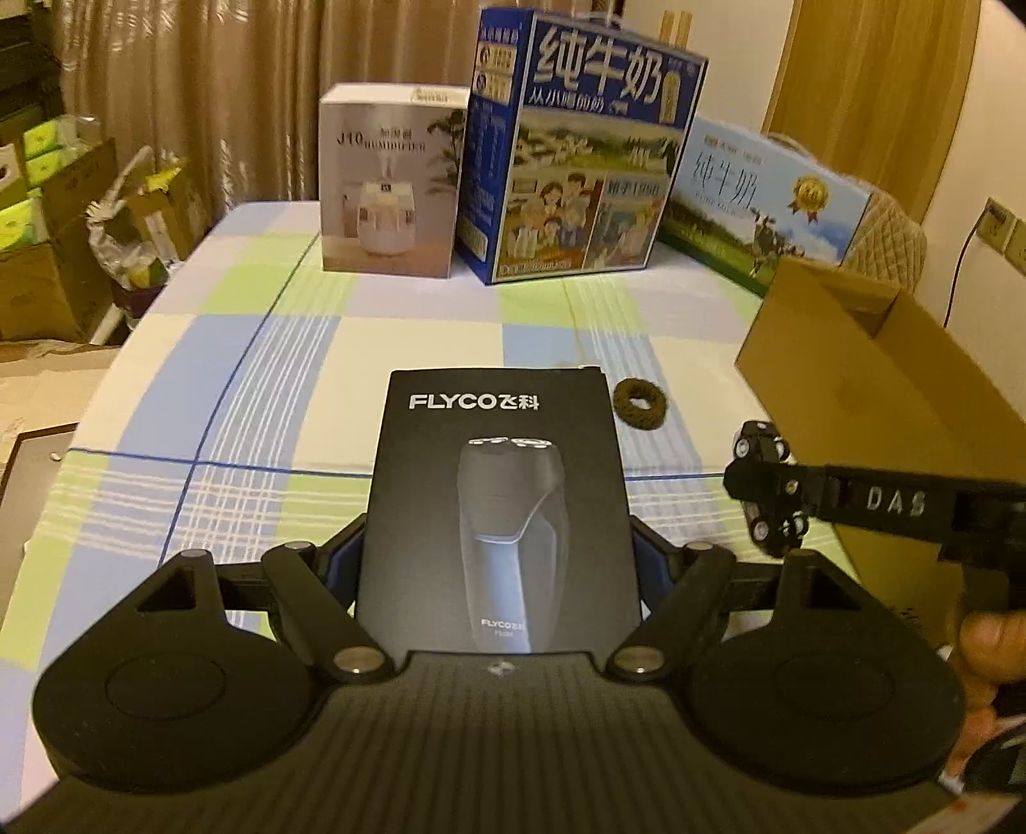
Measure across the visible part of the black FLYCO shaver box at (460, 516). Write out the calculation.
Real span ~ 7.3 cm
Edge pixels: (367, 516), (628, 516)
Span in pixels = 628 - 367 = 261 px
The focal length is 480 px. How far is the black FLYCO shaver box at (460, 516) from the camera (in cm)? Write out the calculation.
Depth = focal length * real span / span in pixels = 480 * 7.3 / 261 = 13.4 cm
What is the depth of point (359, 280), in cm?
45.1
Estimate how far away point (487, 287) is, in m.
0.474
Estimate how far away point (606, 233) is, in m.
0.493
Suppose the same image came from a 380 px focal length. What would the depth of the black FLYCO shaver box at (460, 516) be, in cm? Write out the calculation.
Depth = focal length * real span / span in pixels = 380 * 7.3 / 261 = 10.6 cm
